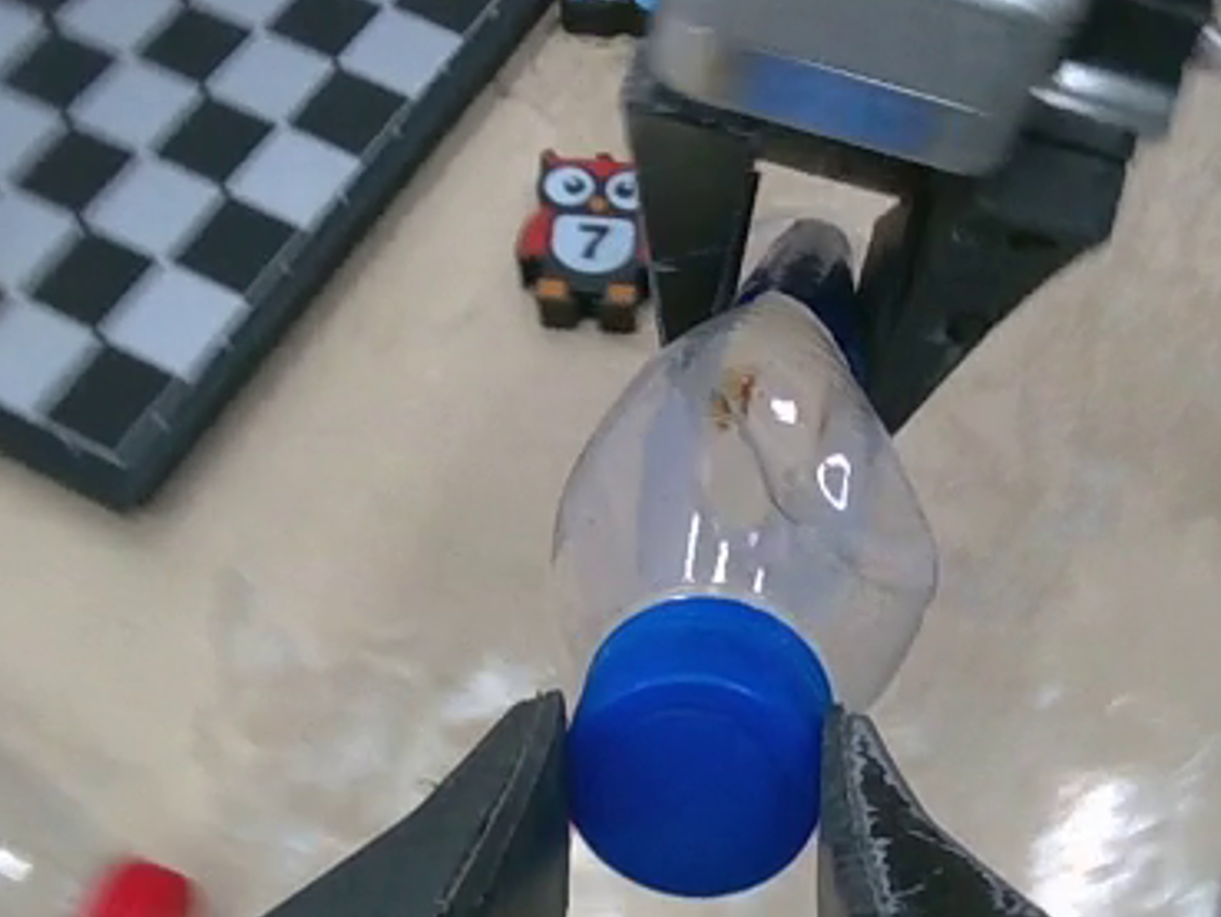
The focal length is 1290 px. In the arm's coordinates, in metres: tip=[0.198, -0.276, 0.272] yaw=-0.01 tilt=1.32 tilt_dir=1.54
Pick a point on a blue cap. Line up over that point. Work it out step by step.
Blue cap: at (693, 753)
Where the gripper would land: (691, 730)
Offset right in the picture ≈ 0.000 m
Offset up in the picture ≈ -0.005 m
Picture right, in the arm's axes = (cos(yaw), sin(yaw)) = (cos(-0.01), sin(-0.01)) = (1.000, -0.010)
Picture up, in the arm's axes = (-sin(yaw), cos(yaw)) = (0.010, 1.000)
Move = offset right × picture right + offset up × picture up = 0.000 × (1.000, -0.010) + (-0.005) × (0.010, 1.000) = (0.000, -0.005) m
Target = tip + move = (0.198, -0.276) + (0.000, -0.005) = (0.198, -0.281) m
Length of the move = √(0.000² + (-0.005)²) = 0.005 m
Lined up before moving (within 0.02 m)? 0.005 < 0.02, so yes
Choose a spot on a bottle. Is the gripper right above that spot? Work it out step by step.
Bottle: at (746, 564)
Where the gripper would land: (691, 730)
Offset right in the picture ≈ 0.008 m
Offset up in the picture ≈ 0.025 m
Picture right, in the arm's axes = (cos(yaw), sin(yaw)) = (cos(-0.01), sin(-0.01)) = (1.000, -0.010)
Picture up, in the arm's axes = (-sin(yaw), cos(yaw)) = (0.010, 1.000)
Move = offset right × picture right + offset up × picture up = 0.008 × (1.000, -0.010) + 0.025 × (0.010, 1.000) = (0.008, 0.025) m
Target = tip + move = (0.198, -0.276) + (0.008, 0.025) = (0.206, -0.251) m
Length of the move = √(0.008² + 0.025²) = 0.026 m
Lined up (within 0.02 m)? 0.026 ≥ 0.02, so no
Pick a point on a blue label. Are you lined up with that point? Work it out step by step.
Blue label: at (795, 94)
Where the gripper would land: (691, 730)
Offset right in the picture ≈ 0.008 m
Offset up in the picture ≈ 0.061 m
Picture right, in the arm's axes = (cos(yaw), sin(yaw)) = (cos(-0.01), sin(-0.01)) = (1.000, -0.010)
Picture up, in the arm's axes = (-sin(yaw), cos(yaw)) = (0.010, 1.000)
Move = offset right × picture right + offset up × picture up = 0.008 × (1.000, -0.010) + 0.061 × (0.010, 1.000) = (0.009, 0.061) m
Target = tip + move = (0.198, -0.276) + (0.009, 0.061) = (0.207, -0.215) m
Length of the move = √(0.009² + 0.061²) = 0.062 m
Lined up (within 0.02 m)? 0.062 ≥ 0.02, so no
